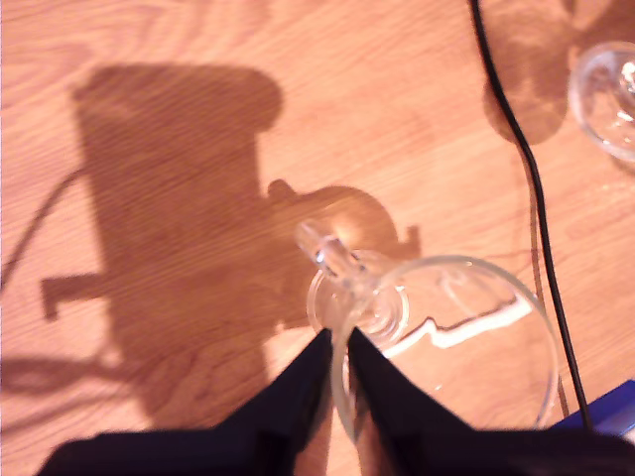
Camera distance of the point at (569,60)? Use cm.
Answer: roughly 28 cm
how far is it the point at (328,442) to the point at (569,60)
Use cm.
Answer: roughly 26 cm
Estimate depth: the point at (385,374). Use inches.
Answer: roughly 4 in
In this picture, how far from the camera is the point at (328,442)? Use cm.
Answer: roughly 22 cm
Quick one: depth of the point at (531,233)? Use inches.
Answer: roughly 10 in
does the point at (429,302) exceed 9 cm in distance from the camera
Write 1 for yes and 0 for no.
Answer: 1
